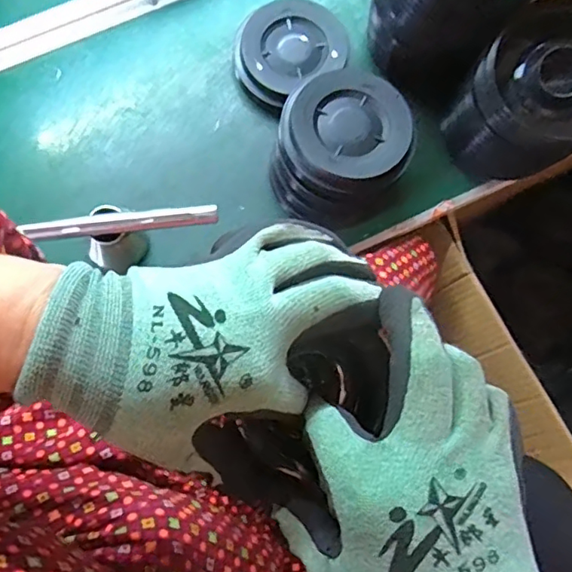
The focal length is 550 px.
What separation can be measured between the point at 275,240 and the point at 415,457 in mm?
114

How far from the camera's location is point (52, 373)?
210 mm

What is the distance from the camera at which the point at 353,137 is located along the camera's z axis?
0.503 meters

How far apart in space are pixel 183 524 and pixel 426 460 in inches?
7.57

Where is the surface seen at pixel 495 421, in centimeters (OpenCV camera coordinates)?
(8.8, 5.7, 23.4)

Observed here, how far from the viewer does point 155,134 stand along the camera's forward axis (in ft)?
1.885

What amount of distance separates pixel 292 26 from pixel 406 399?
48.3 centimetres

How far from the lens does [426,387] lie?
0.715 feet

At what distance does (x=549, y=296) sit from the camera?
0.830 meters

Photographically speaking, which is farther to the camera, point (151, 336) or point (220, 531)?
point (220, 531)

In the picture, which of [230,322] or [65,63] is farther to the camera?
[65,63]

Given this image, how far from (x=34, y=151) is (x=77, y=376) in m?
0.421

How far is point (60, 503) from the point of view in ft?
1.125

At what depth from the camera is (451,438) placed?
0.709ft

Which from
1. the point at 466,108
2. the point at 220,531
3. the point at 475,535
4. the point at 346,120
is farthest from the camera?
the point at 466,108

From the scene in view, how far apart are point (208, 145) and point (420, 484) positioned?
452 mm

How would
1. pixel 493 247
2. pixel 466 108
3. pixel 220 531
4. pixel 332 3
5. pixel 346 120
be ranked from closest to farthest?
pixel 220 531, pixel 346 120, pixel 466 108, pixel 332 3, pixel 493 247

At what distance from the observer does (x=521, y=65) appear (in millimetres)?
498

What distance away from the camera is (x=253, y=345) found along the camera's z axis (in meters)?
0.219

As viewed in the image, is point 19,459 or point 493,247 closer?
point 19,459

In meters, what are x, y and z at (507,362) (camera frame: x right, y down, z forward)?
(0.234, 0.081, 0.593)

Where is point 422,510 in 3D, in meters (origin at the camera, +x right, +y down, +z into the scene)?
(0.050, 0.083, 0.202)

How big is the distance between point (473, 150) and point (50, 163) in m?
0.430
